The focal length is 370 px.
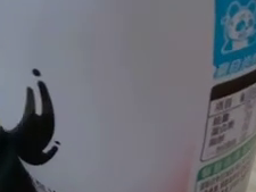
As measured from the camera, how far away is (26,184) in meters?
0.10

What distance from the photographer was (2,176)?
0.09m

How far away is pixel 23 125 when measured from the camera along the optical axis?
0.232 feet

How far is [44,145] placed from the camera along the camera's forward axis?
0.232 feet
